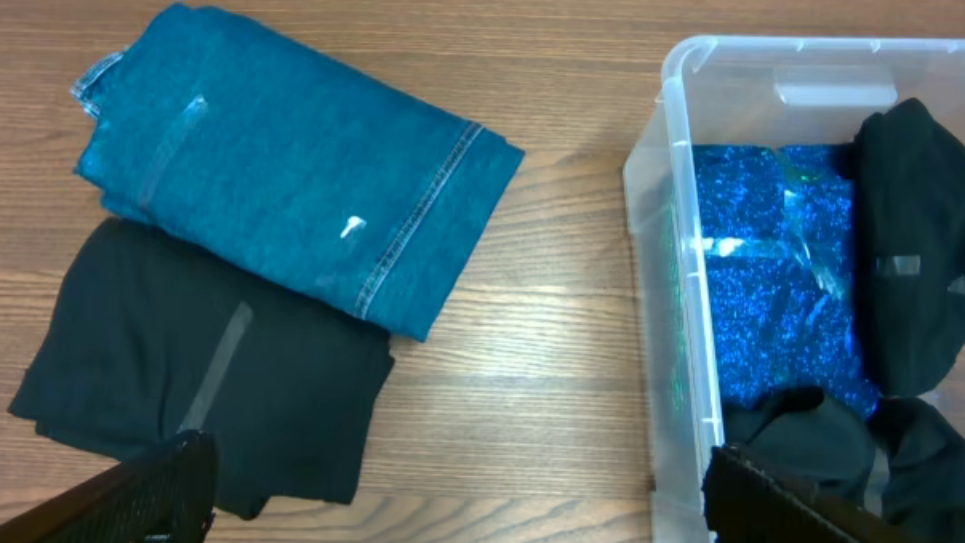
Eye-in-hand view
Question: Which direction, left or right, aligns the end effector with the dark cloth at pixel [804, 433]? Reply in plain English.
Answer: To reach the dark cloth at pixel [804, 433], the hand has to go right.

Question: Give me the side offset to the blue denim cloth at pixel [260, 152], measured from the fingertips. In millimetres, please. Reply in plain English.
Answer: The TCP must translate sideways to align with the blue denim cloth at pixel [260, 152], by 151 mm left.

Question: am i left of the black cloth at pixel [152, 297]
Answer yes or no.
Answer: no

Question: how far in front of the tool tip is the black cloth at pixel [152, 297], along the approach
In millimetres, please. Reply in plain English.
Answer: The fingertips would come level with the black cloth at pixel [152, 297] after a forward move of 254 mm.

